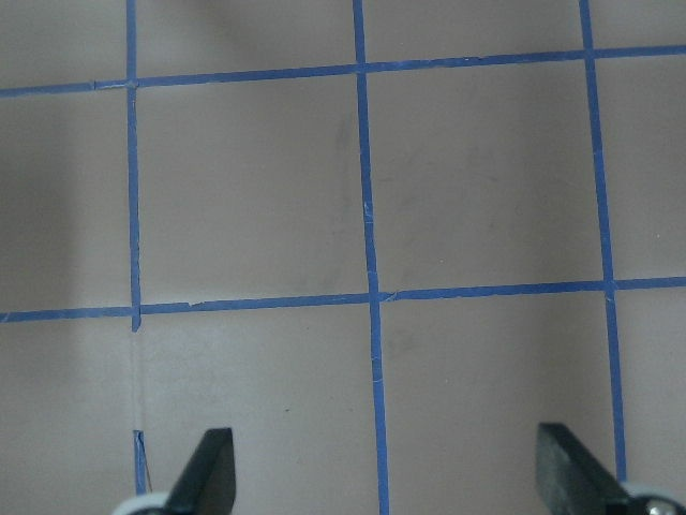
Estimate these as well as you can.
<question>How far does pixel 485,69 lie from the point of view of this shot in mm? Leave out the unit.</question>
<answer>513</answer>
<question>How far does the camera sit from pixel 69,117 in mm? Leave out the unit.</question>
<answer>522</answer>
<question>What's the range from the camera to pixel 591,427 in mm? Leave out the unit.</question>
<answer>497</answer>
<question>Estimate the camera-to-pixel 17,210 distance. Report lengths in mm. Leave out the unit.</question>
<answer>518</answer>
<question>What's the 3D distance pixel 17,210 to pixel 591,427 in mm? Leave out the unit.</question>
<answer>629</answer>
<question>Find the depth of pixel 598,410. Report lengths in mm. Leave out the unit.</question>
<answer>498</answer>
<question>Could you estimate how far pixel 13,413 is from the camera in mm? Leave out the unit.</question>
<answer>506</answer>
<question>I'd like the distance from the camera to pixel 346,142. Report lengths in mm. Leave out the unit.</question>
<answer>514</answer>
